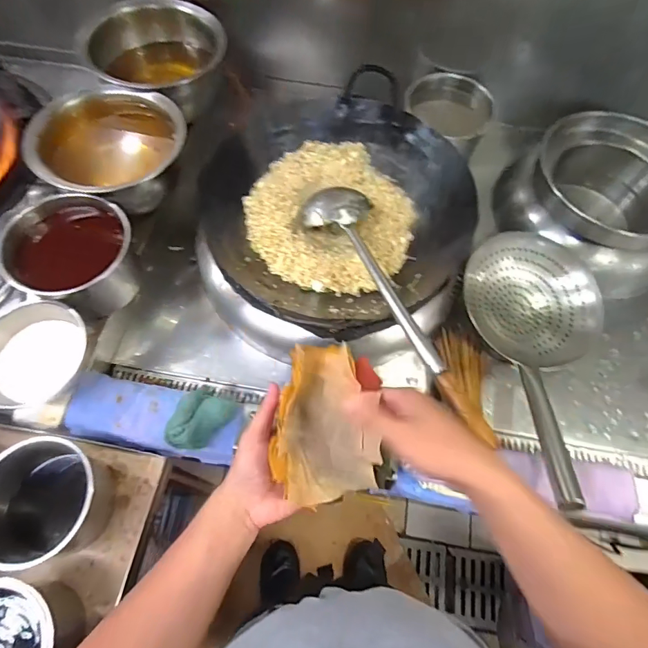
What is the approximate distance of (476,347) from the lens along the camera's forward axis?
750 millimetres

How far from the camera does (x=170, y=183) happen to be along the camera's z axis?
80.6cm

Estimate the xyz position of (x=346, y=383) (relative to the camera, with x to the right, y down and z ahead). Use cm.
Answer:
(2.2, 5.9, 41.3)

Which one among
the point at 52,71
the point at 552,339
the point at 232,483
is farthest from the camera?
the point at 52,71

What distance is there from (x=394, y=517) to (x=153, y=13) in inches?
56.94

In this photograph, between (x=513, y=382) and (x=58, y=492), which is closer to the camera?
(x=58, y=492)

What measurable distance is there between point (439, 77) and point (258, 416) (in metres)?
0.858

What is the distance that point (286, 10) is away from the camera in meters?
1.005

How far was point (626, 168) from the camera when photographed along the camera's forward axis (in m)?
0.874

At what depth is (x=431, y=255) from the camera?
2.197ft

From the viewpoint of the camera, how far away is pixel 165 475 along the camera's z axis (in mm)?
656

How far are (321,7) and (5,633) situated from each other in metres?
1.319

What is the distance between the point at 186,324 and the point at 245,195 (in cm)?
27.0

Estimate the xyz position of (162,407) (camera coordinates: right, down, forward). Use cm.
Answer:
(-26.1, 13.4, 67.0)

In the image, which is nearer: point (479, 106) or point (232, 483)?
point (232, 483)

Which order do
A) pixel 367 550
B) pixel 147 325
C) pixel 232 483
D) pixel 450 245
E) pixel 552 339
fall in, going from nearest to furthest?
1. pixel 232 483
2. pixel 450 245
3. pixel 552 339
4. pixel 147 325
5. pixel 367 550

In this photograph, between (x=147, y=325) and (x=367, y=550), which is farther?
(x=367, y=550)

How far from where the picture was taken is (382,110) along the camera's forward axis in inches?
29.41

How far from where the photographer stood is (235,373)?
76.9cm

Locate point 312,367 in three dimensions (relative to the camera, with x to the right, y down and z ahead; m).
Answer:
(-0.013, 0.047, 0.451)

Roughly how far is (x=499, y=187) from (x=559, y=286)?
27.6 centimetres

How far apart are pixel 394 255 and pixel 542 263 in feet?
1.054

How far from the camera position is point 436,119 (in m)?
0.929
